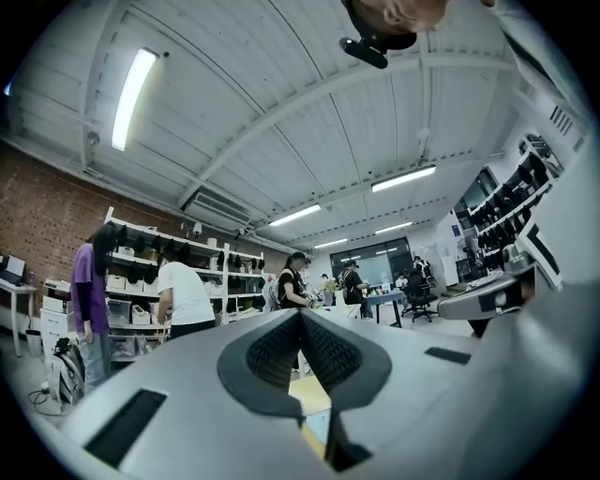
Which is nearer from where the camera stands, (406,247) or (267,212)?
(267,212)

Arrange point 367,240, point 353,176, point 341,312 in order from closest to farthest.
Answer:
point 341,312, point 353,176, point 367,240

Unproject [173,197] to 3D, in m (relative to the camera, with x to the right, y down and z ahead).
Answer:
(-2.535, -0.865, 2.275)

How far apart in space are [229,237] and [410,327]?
448.1cm

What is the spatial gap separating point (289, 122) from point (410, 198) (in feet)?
11.415

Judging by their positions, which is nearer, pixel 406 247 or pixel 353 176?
pixel 353 176

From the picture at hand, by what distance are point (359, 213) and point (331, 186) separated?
5.176 ft

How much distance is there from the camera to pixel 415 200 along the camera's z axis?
3176 millimetres

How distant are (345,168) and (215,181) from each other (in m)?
2.289

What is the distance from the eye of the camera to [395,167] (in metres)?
2.146

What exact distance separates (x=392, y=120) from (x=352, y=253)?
14.012 feet

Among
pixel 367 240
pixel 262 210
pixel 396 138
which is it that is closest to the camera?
pixel 396 138

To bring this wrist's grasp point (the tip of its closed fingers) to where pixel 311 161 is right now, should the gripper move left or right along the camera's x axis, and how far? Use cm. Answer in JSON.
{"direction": "right", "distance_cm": 20.1}

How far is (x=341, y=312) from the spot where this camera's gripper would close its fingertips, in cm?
133.7

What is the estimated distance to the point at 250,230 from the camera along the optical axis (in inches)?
139.91

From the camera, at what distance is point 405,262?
4.361 m

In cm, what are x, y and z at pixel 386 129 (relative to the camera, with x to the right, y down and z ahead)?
(122.0, -152.4, 147.9)

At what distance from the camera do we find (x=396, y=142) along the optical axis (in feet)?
5.459

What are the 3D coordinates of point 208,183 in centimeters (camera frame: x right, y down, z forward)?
(-153.9, -97.0, 210.0)

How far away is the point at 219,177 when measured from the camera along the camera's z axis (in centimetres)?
213.7

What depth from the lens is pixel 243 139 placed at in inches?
54.22

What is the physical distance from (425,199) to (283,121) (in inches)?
162.36

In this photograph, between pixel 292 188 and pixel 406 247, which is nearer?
pixel 292 188

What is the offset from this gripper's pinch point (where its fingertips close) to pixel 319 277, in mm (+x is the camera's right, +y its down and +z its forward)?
(791, 1425, 5212)

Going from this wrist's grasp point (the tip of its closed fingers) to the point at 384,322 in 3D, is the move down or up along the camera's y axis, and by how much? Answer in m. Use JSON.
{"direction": "down", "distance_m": 1.853}

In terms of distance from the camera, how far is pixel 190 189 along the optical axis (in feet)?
6.547

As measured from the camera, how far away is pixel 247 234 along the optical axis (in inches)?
143.03
